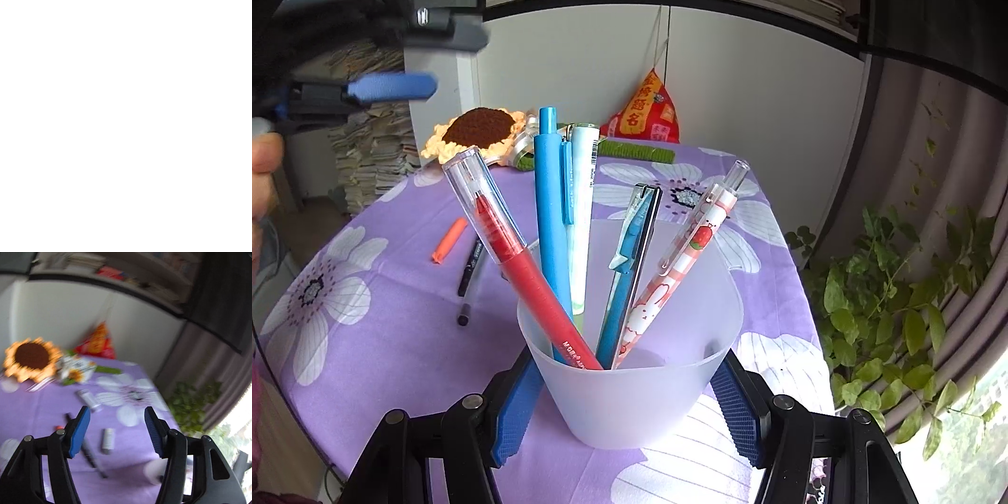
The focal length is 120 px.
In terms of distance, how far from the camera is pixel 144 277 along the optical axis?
0.69 metres

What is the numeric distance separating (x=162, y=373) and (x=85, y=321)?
0.74 m

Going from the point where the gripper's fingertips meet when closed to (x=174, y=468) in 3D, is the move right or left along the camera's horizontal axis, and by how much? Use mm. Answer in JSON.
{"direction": "right", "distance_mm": 34}

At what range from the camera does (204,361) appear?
661 mm

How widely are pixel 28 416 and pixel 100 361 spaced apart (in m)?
0.34

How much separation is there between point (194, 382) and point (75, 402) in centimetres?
74.5

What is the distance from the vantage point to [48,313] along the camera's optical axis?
1.453ft

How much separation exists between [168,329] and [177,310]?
6.43 inches

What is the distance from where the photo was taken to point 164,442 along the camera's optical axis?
70 millimetres

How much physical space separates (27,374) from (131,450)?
32.2cm

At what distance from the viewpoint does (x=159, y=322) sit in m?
0.70

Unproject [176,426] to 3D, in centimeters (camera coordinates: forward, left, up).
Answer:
(34.1, -16.6, -15.7)

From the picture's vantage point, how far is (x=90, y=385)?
35.5 centimetres

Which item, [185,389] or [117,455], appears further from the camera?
[185,389]

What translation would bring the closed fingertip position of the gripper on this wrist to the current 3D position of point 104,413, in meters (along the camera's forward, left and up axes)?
(0.164, 0.048, -0.056)

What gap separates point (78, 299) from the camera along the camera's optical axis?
0.46m

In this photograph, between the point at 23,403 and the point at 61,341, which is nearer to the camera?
the point at 23,403

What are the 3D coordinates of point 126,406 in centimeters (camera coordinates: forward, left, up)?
(34.1, -0.2, -8.5)

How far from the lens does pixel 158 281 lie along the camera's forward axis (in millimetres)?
733

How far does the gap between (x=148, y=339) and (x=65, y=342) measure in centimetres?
52.1

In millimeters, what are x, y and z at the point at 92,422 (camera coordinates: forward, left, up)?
(259, 78, -105)

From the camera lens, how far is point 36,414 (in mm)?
207

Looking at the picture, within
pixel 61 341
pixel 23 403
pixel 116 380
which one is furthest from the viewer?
pixel 61 341

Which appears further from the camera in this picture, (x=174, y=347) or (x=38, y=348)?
(x=174, y=347)

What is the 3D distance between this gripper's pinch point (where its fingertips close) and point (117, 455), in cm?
15.4

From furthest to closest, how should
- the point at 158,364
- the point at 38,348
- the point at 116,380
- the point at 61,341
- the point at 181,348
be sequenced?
1. the point at 158,364
2. the point at 181,348
3. the point at 61,341
4. the point at 116,380
5. the point at 38,348

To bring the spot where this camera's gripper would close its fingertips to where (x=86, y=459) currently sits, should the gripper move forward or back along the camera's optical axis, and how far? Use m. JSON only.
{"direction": "forward", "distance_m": 0.053}
